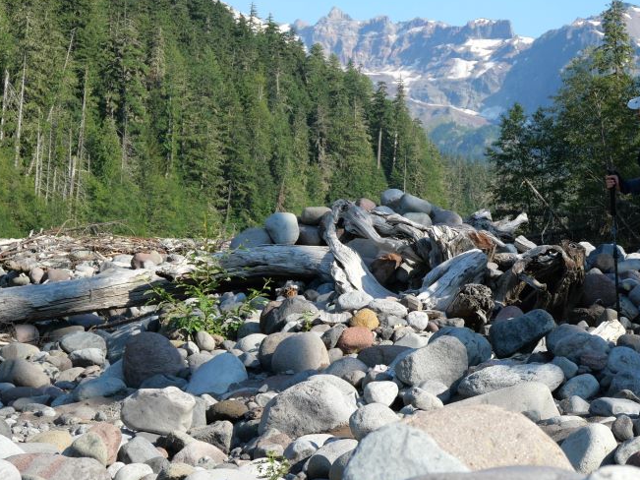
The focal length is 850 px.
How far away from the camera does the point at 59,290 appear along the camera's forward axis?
365 inches

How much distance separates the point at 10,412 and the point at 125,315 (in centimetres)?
339

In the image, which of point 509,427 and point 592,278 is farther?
point 592,278

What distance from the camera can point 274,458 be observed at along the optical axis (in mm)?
3630

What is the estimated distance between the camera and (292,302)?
8387 millimetres

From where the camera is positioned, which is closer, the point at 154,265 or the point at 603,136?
the point at 154,265

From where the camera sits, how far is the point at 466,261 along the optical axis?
8.81 m

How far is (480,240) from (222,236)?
17.7 feet

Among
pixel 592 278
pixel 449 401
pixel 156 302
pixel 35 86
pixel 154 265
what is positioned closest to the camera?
pixel 449 401

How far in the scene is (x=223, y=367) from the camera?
6.69m

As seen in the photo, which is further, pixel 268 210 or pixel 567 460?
pixel 268 210

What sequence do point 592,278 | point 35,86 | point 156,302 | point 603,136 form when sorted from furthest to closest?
point 35,86 > point 603,136 > point 156,302 > point 592,278

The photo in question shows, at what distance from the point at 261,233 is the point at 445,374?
5395mm

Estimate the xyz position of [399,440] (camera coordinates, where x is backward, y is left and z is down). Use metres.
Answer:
(-2.89, -0.27, 0.68)

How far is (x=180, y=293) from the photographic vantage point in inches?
364

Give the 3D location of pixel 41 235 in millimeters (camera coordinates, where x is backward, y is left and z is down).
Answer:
(-14322, 4535, -74)

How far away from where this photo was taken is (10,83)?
179 ft

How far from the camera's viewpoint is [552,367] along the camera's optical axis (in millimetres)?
5330

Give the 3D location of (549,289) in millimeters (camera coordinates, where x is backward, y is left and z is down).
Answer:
(-7873, -2150, 467)

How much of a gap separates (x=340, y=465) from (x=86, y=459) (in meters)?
1.41

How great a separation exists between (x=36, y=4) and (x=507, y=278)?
198ft

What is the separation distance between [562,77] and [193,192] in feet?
133

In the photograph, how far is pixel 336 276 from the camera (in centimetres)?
917
